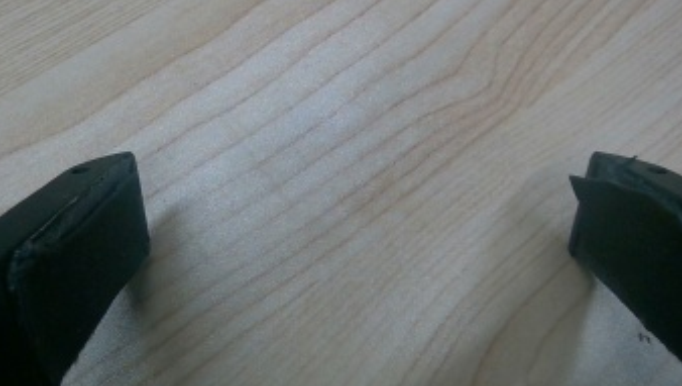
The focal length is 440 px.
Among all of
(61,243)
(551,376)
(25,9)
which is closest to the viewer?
(61,243)

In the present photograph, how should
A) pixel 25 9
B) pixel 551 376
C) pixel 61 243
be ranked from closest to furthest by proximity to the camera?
pixel 61 243 → pixel 551 376 → pixel 25 9

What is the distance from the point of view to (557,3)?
4.82 inches

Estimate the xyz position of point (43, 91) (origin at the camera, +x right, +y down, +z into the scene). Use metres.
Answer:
(-0.076, -0.026, 0.107)

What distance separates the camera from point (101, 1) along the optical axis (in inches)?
4.63

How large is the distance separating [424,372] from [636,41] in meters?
0.103

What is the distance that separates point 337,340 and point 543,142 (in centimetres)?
6.7

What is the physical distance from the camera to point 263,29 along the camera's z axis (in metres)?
0.116

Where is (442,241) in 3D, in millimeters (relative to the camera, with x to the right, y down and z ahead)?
(22, 11, 98)

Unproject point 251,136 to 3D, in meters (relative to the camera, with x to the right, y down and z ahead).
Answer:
(-0.022, -0.014, 0.105)

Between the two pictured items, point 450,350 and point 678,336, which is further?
point 450,350

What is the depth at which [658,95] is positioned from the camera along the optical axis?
0.113m

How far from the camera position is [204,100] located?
0.108m

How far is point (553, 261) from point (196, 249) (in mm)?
78

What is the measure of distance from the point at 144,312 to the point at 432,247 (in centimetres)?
6.3

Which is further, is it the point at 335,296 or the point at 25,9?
the point at 25,9

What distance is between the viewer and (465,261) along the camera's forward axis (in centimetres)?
9.7

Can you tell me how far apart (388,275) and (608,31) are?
0.091m

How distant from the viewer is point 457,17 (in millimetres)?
120

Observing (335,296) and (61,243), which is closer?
(61,243)

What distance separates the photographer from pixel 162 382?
8.6 centimetres

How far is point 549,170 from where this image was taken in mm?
104
